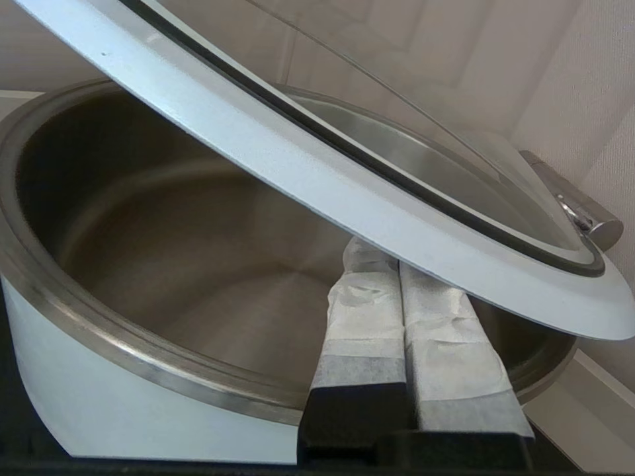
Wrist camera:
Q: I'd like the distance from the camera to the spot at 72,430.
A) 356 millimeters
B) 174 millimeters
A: B
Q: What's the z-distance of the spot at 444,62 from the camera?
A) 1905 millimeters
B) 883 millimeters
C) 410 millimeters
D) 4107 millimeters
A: C
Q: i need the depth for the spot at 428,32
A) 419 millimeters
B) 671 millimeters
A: A
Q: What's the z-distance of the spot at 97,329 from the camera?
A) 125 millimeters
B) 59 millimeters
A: A
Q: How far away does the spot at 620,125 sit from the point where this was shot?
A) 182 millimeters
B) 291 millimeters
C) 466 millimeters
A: B
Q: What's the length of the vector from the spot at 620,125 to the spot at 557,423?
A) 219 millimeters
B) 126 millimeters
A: A
